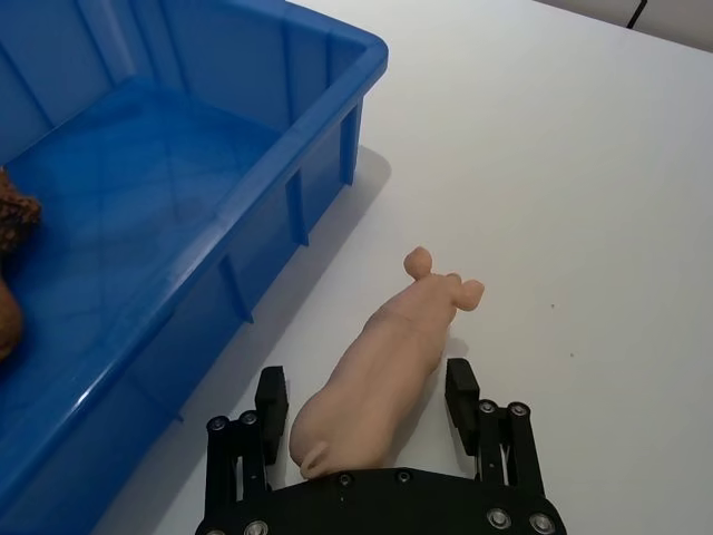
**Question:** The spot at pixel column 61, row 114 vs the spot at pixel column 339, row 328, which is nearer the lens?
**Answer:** The spot at pixel column 339, row 328

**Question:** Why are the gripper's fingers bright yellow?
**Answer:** They aren't yellow; they're black.

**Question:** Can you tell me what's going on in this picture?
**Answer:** A black gripper is positioned around a pinkish toy pig on a white surface, next to a blue plastic bin with brown objects in it.

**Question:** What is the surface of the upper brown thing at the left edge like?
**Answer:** Rough and bumpy

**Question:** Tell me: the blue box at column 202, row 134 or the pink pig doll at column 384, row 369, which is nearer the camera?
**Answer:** The pink pig doll

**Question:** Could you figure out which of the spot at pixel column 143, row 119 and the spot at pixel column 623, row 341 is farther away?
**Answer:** The spot at pixel column 143, row 119

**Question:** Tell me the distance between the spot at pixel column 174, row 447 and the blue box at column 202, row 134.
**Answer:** 163 mm

